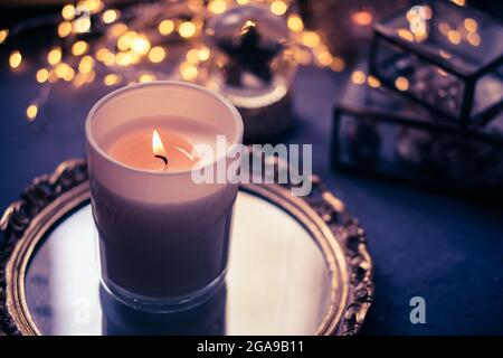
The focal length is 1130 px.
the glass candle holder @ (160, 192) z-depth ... 0.518 m
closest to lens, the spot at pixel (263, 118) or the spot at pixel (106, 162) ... The spot at pixel (106, 162)
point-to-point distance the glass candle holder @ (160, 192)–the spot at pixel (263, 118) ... 0.219 m
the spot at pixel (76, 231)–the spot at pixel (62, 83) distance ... 0.181 m
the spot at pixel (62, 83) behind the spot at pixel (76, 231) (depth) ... 0.151 m
